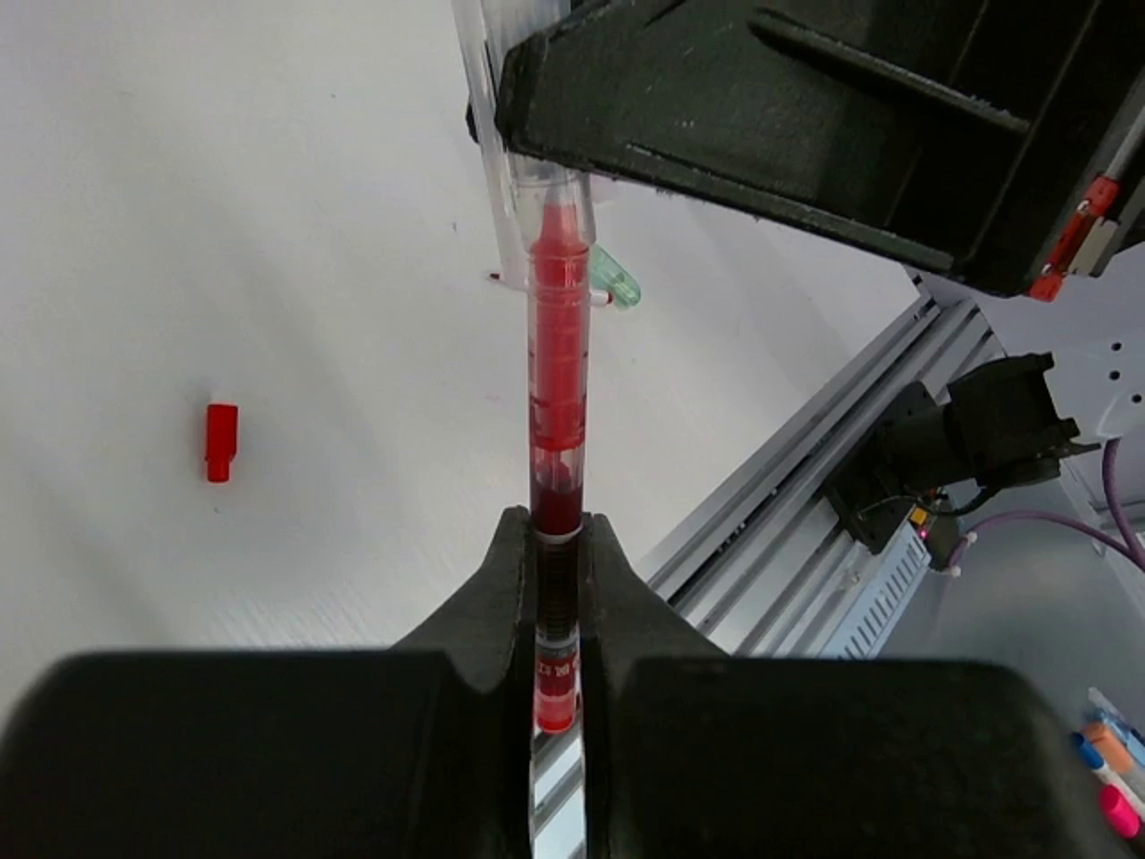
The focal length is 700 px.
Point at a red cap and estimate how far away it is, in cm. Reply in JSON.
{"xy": [220, 412], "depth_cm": 30.4}
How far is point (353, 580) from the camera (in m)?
0.32
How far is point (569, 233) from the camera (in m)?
0.10
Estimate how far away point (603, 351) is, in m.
0.45
